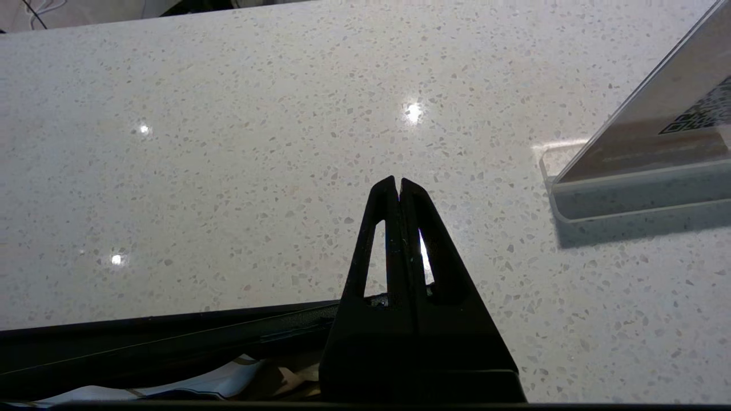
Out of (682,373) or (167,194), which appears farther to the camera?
(167,194)

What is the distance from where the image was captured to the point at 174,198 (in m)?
0.246

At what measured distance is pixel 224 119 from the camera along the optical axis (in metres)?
0.263

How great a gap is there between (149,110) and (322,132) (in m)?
0.135

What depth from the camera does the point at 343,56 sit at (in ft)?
0.890

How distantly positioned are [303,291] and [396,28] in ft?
0.661

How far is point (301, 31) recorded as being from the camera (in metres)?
0.284

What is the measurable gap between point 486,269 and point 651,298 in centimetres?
8.7

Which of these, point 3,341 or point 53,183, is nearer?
point 3,341

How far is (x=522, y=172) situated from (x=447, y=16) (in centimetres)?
13.3

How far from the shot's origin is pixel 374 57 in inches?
10.56

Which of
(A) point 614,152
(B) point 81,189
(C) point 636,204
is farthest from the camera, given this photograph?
(B) point 81,189

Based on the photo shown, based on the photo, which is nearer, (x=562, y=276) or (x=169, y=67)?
(x=562, y=276)

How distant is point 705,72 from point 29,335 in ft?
1.134

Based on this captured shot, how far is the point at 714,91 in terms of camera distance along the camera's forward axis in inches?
5.49

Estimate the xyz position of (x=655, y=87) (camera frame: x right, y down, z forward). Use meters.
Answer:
(0.104, -0.044, 0.132)

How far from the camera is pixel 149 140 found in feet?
0.865

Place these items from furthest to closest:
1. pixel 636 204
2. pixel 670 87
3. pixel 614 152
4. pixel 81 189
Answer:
pixel 81 189
pixel 636 204
pixel 614 152
pixel 670 87

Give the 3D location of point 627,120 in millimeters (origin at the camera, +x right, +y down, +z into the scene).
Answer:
(109, -38, 153)

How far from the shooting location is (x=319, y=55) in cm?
27.4

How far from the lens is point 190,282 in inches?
8.88

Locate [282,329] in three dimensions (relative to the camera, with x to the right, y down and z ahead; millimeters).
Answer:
(-27, 38, 119)
